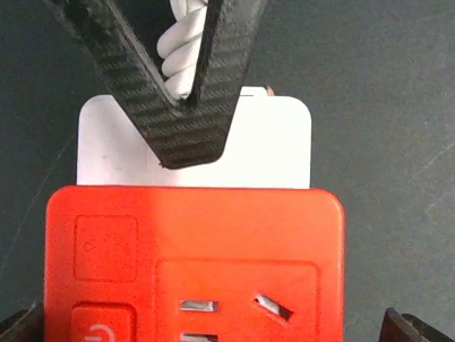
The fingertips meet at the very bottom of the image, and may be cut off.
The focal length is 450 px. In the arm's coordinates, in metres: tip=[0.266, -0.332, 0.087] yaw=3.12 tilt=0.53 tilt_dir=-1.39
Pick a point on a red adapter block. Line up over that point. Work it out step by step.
Red adapter block: pixel (194, 299)
Where the gripper would land: (216, 337)
Gap right in the image ~ -0.003 m
Gap up in the image ~ 0.010 m
Image right, in the arm's axes = (cos(yaw), sin(yaw)) = (cos(3.12), sin(3.12)) = (-1.000, 0.022)
Image up, in the arm's axes = (-sin(yaw), cos(yaw)) = (-0.022, -1.000)
Move = gap right * image right + gap up * image up = -0.003 * (-1.000, 0.022) + 0.010 * (-0.022, -1.000) = (0.003, -0.010) m
Target = tip + move = (0.266, -0.332) + (0.003, -0.010) = (0.269, -0.342) m
Length of the move = sqrt(0.003**2 + (-0.010)**2) = 0.010 m
Lined up before moving (within 0.02 m)? 0.010 < 0.02, so yes
